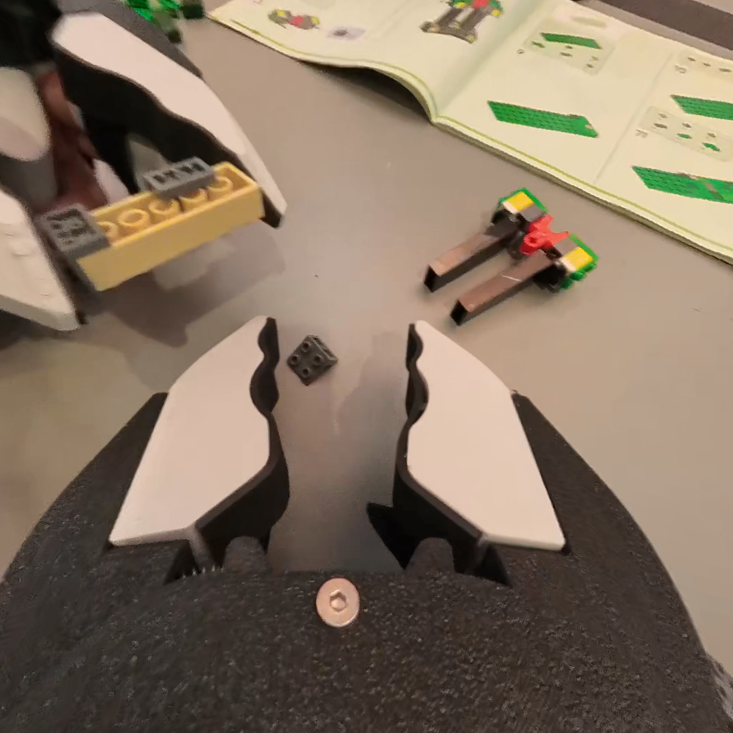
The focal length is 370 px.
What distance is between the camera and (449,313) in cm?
18.1

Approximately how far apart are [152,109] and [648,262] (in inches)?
9.24

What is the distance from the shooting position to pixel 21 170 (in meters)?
0.114

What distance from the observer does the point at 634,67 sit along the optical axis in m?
0.255

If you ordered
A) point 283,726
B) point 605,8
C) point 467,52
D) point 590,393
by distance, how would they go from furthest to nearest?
point 605,8
point 467,52
point 590,393
point 283,726

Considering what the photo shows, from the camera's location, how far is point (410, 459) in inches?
3.00

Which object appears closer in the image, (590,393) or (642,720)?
(642,720)

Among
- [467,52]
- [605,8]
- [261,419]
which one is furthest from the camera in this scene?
[605,8]

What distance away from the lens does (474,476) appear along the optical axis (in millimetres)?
74

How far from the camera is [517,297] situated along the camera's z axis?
7.38 inches

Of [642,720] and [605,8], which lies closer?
[642,720]

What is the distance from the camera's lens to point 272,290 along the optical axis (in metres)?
0.178

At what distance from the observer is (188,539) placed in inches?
2.37

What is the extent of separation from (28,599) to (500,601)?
0.067 m

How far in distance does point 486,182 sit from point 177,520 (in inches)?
8.87

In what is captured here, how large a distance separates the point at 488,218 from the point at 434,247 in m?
0.038

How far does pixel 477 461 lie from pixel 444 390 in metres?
0.022

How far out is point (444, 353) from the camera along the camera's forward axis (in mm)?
108

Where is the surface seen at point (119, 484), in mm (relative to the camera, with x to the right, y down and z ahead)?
(-47, 22, 67)

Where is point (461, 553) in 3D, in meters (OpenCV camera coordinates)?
(0.017, 0.033, 0.068)

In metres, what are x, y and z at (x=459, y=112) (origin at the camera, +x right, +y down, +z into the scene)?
(0.058, -0.161, 0.228)

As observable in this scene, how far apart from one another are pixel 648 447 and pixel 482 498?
0.453 ft
